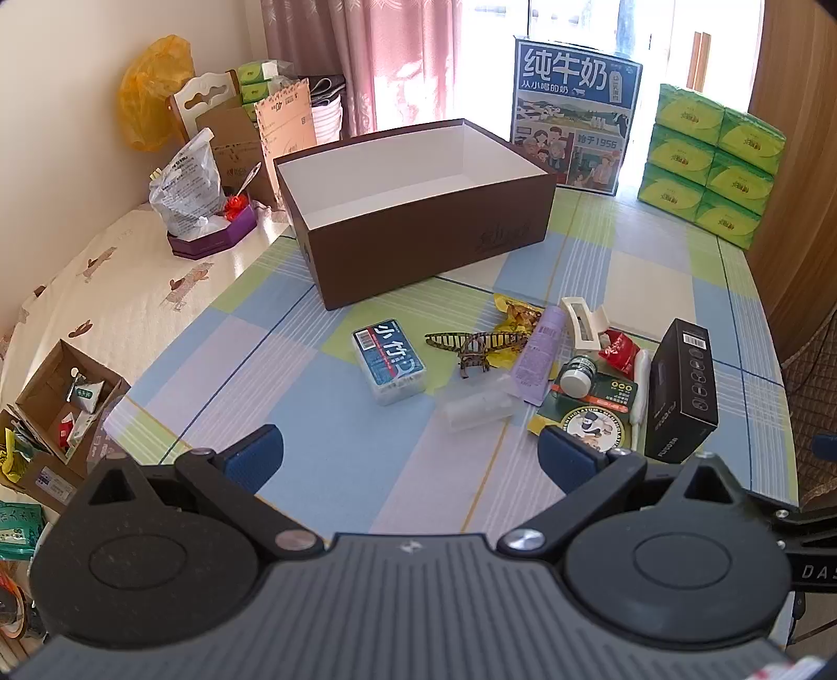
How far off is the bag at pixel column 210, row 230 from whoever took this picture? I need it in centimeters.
103.7 centimeters
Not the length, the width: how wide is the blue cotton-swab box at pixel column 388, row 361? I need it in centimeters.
5.3 centimeters
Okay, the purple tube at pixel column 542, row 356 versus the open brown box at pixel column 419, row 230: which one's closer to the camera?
the purple tube
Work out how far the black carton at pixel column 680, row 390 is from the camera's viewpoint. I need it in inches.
11.2 inches
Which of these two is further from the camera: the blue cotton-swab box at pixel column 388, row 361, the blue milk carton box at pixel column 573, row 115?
the blue milk carton box
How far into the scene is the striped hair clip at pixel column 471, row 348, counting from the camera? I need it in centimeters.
42.2 centimeters
